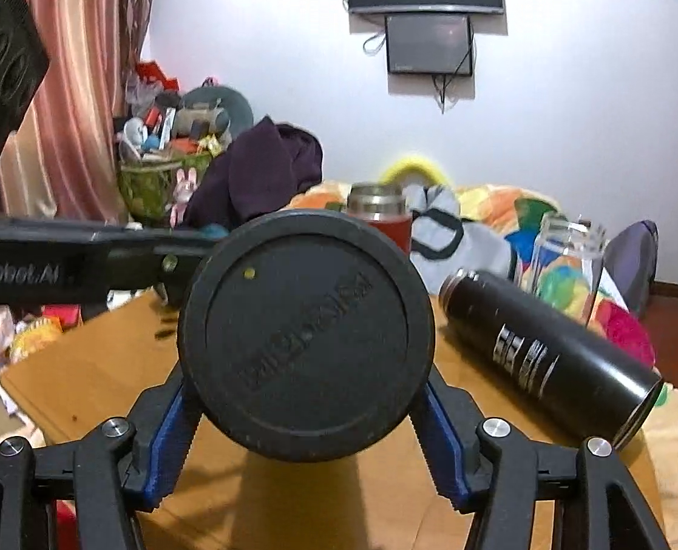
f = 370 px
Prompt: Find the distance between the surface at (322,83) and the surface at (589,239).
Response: 177.4 cm.

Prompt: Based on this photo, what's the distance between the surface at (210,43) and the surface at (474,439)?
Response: 233.6 cm.

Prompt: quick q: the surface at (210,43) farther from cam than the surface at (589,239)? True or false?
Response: True.

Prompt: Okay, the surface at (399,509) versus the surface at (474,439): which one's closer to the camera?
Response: The surface at (474,439).

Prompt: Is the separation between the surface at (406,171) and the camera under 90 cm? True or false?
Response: False.

